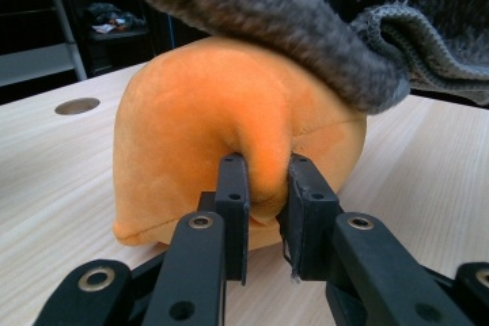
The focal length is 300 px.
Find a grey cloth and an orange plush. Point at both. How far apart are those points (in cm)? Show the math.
Grey cloth: pixel (386, 45), depth ~ 11.2 cm
Orange plush: pixel (222, 98), depth ~ 9.0 cm
Gap across the image ~ 6.7 cm
Depth gap = 11.2 - 9.0 = 2.2 cm
Total distance = sqrt(gap across the image**2 + depth gap**2) = sqrt(6.7**2 + 2.2**2) = 7.1 cm
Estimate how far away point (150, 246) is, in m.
0.171
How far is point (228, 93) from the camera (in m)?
0.089
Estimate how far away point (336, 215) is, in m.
0.074
